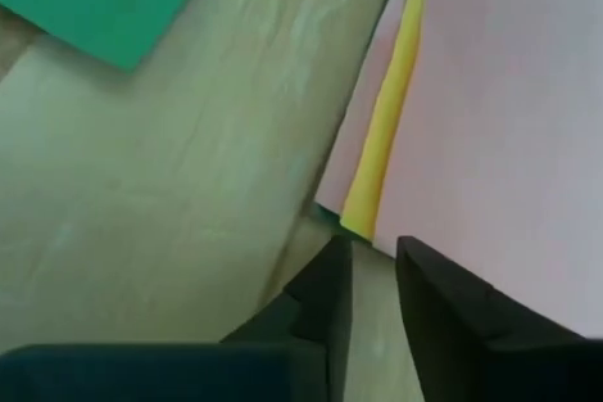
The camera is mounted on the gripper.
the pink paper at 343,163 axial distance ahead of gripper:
1 in
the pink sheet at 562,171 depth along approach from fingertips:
3 in
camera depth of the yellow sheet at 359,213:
5 in
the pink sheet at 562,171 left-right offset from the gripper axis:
right by 4 in
